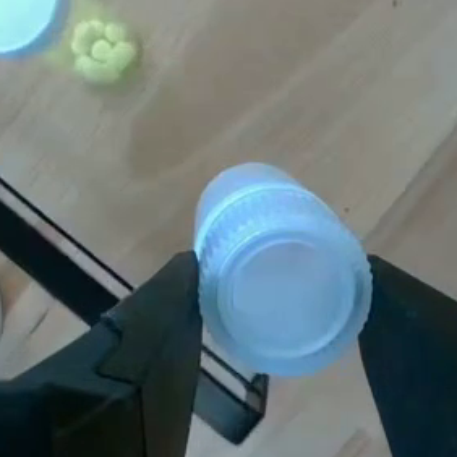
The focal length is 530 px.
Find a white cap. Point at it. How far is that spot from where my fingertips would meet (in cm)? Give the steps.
Where the fingertips would meet: pixel (288, 281), depth: about 11.0 cm
White cap: pixel (281, 256), depth: about 8.8 cm
Forward = object depth - fingertip depth = 8.8 - 11.0 = -2.2 cm
Right of the fingertips: about -0.3 cm
Down from the fingertips: about -0.8 cm
Distance = sqrt(forward^2 + right^2 + down^2) = sqrt((-2.2)^2 + (-0.3)^2 + (-0.8)^2) = 2.4 cm
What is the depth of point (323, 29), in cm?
16.0
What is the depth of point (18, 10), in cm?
10.7
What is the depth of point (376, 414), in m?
0.300
